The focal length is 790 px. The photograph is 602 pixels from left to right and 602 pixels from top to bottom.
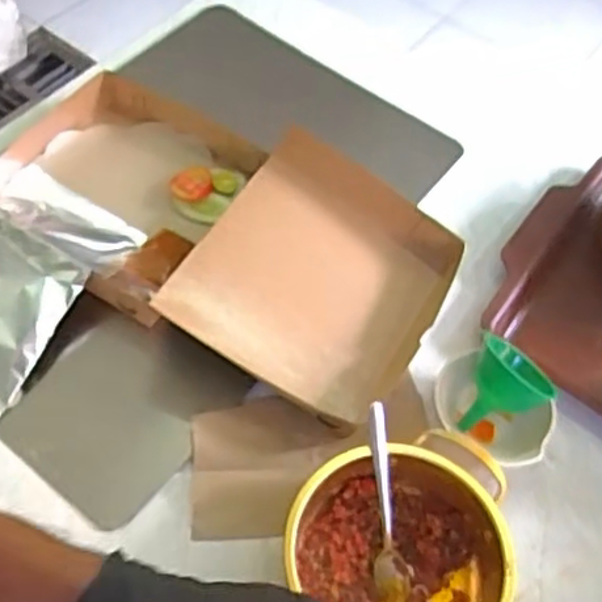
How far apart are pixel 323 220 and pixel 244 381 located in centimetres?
19.2

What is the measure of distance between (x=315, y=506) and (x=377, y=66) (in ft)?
2.768

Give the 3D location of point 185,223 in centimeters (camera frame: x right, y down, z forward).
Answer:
(-12.6, -8.5, 85.3)

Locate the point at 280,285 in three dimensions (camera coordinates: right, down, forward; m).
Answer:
(-0.021, -0.016, 0.793)

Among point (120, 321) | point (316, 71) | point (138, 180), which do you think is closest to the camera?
point (120, 321)

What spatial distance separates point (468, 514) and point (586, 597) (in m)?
0.123

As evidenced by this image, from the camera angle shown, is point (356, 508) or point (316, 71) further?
point (316, 71)

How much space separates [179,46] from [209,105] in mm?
83

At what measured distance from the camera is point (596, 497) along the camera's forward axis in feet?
2.402

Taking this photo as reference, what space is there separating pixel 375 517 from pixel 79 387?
0.297 metres

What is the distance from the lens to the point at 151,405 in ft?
2.386

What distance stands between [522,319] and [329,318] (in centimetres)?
20.2

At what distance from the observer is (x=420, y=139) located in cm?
94.8

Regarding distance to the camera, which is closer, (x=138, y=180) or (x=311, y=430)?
(x=311, y=430)

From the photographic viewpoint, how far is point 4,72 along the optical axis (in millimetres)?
2002

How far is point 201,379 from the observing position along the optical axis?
738 mm

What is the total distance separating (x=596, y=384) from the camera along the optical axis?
793mm

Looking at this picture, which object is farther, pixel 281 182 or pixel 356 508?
pixel 281 182

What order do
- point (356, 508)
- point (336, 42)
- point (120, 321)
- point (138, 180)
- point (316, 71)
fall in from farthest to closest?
point (336, 42) → point (316, 71) → point (138, 180) → point (120, 321) → point (356, 508)

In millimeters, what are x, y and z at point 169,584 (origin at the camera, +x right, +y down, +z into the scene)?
(-62, 134, 376)

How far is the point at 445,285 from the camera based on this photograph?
783 mm

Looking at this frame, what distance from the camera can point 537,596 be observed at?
2.222 feet

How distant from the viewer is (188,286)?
2.532 feet
